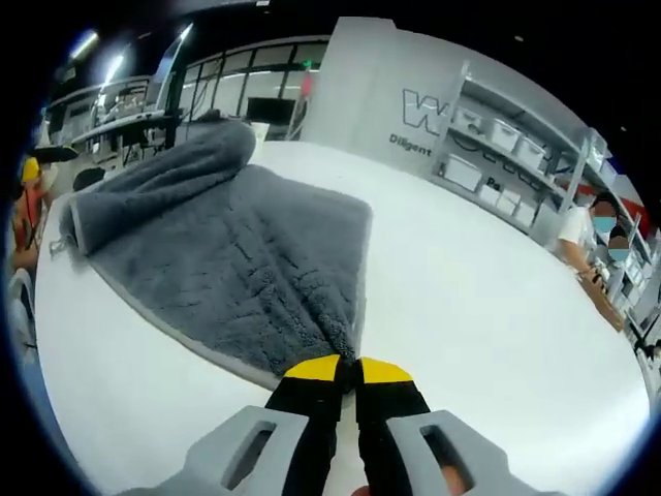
the surface at 377,122 depth from viewpoint (millimeters):
2286
the surface at 344,198 range from camera (millimeters):
334
the surface at 367,190 depth (from camera) (millimeters):
459
the surface at 297,176 camera distance (millimeters):
427
